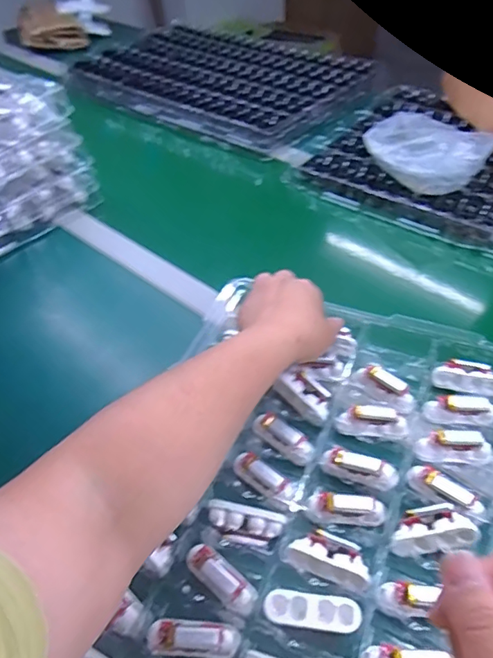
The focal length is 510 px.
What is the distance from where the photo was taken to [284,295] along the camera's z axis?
0.463 meters

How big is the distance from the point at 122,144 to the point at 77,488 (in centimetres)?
93.5

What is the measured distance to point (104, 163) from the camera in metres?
1.071

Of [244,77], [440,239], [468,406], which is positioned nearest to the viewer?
[468,406]

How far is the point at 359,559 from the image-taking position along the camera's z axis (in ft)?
1.256

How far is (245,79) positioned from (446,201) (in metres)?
0.489

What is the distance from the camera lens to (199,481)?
327 millimetres

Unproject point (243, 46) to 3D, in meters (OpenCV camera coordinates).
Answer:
(-0.007, -0.603, 1.079)

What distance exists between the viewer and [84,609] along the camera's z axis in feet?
0.787

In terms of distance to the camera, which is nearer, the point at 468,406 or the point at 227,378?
the point at 227,378

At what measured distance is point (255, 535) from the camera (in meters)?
0.399

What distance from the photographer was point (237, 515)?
40.4 cm

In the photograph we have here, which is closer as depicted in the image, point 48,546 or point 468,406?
point 48,546

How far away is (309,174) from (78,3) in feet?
2.753

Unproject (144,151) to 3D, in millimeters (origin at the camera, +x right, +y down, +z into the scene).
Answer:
(-219, -381, 1087)

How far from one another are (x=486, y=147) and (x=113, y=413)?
1.948 ft

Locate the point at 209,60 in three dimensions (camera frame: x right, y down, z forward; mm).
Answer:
(-75, -544, 1027)

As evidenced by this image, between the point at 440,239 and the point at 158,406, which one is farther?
the point at 440,239

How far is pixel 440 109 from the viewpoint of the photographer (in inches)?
33.89

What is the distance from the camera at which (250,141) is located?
2.674ft

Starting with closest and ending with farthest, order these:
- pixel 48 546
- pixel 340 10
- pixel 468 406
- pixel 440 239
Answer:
1. pixel 48 546
2. pixel 468 406
3. pixel 440 239
4. pixel 340 10

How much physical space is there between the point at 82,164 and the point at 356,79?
53.3cm

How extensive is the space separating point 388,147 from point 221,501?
53.5 cm
